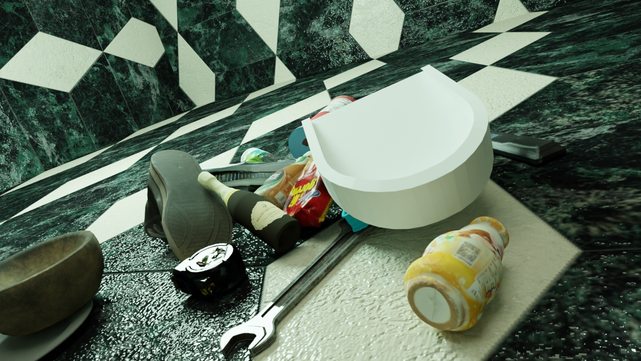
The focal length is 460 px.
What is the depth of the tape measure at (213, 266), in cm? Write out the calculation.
Edge pixels: (175, 287), (239, 252)
Physical size across the line of sight ≈ 8.6 cm
Size in pixels = √((239 − 175)² + (287 − 252)²) = 73 px
Distance = focal length × physical size / size in pixels = 460 × 8.6 / 73 = 54.2 cm
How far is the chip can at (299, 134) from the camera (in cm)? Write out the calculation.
Edge pixels: (349, 96), (293, 157)
Physical size across the line of sight ≈ 17.5 cm
Size in pixels = √((349 − 293)² + (157 − 96)²) = 83 px
Distance = focal length × physical size / size in pixels = 460 × 17.5 / 83 = 97.0 cm
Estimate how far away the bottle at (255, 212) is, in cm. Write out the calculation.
Edge pixels: (201, 172), (296, 243)
Physical size across the line of sight ≈ 15.8 cm
Size in pixels = √((296 − 201)² + (243 − 172)²) = 119 px
Distance = focal length × physical size / size in pixels = 460 × 15.8 / 119 = 61.1 cm
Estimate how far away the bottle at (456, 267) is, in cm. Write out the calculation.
Edge pixels: (464, 226), (463, 330)
Physical size across the line of sight ≈ 8.4 cm
Size in pixels = √((464 − 463)² + (330 − 226)²) = 104 px
Distance = focal length × physical size / size in pixels = 460 × 8.4 / 104 = 37.2 cm
